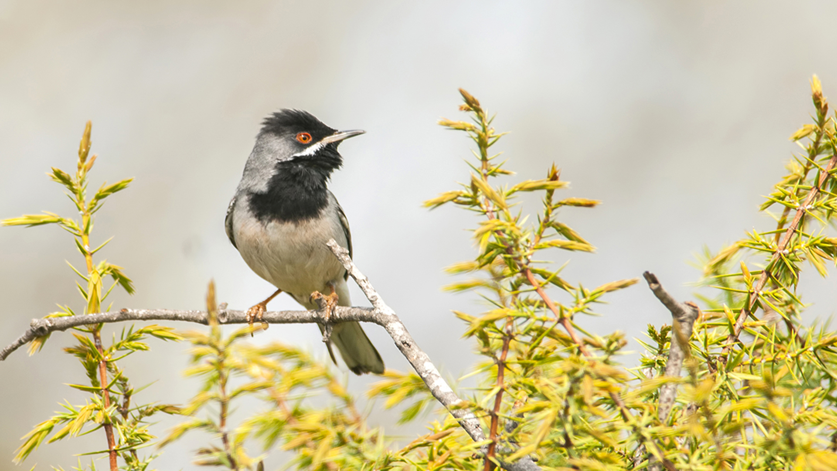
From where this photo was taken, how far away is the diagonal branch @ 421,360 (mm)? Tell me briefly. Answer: The diagonal branch @ 421,360 lies at roughly 369 mm from the camera.
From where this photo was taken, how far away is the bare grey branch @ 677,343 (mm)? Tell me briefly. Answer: The bare grey branch @ 677,343 lies at roughly 294 mm from the camera.
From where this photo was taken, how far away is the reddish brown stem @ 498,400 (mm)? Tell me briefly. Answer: The reddish brown stem @ 498,400 lies at roughly 299 mm from the camera.
